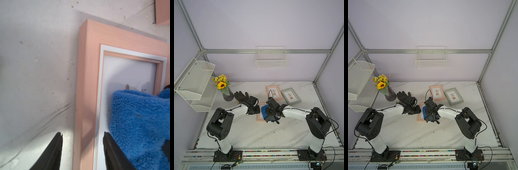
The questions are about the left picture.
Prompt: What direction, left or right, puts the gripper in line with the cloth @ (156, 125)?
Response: Right

